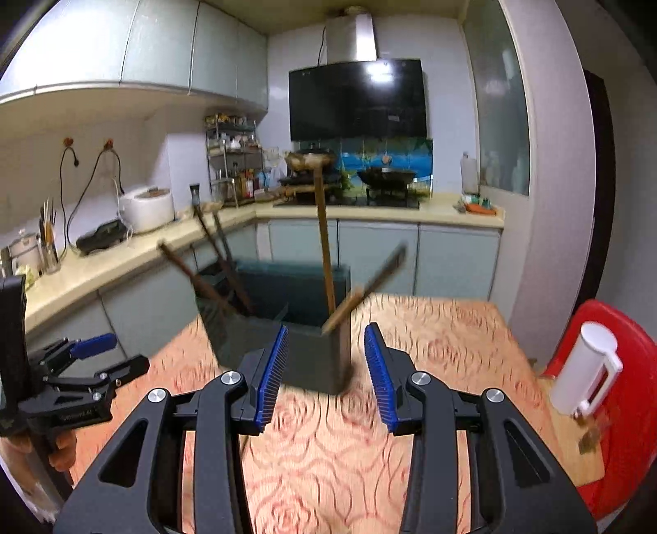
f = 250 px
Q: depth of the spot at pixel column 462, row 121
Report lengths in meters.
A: 1.189 meters.
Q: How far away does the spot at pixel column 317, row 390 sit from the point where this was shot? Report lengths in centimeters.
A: 31.7 centimeters.
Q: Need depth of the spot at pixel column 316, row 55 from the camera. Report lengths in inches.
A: 49.7 inches.
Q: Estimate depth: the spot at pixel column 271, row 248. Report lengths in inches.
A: 51.3 inches.
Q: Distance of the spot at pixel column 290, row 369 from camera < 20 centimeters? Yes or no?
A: No.
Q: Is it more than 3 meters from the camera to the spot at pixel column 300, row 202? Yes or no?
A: No.
